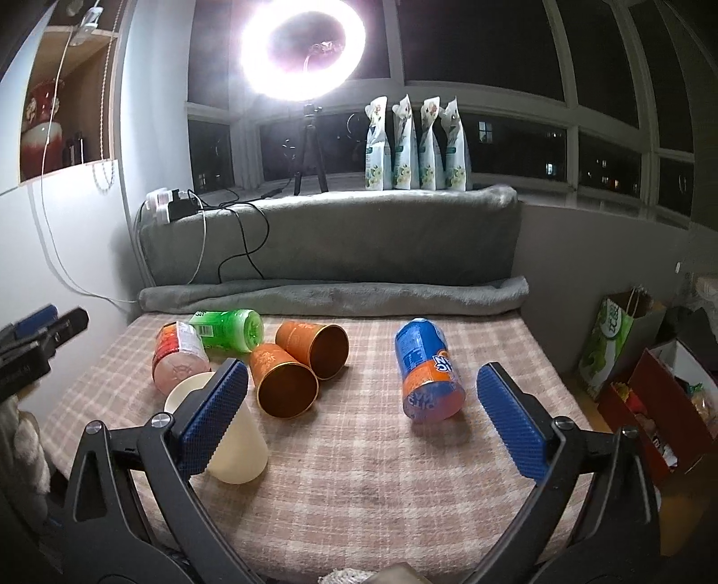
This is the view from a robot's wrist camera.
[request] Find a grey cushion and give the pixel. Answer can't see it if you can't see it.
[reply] x=332, y=243
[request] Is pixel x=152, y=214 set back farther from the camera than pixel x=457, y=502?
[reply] yes
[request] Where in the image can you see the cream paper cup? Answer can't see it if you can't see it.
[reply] x=236, y=443
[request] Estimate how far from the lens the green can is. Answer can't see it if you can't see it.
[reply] roughly 359 mm
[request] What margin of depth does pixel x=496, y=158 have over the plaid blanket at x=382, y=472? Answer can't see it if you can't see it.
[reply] roughly 838 mm
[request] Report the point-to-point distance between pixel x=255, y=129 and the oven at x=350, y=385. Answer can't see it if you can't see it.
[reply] can't see it
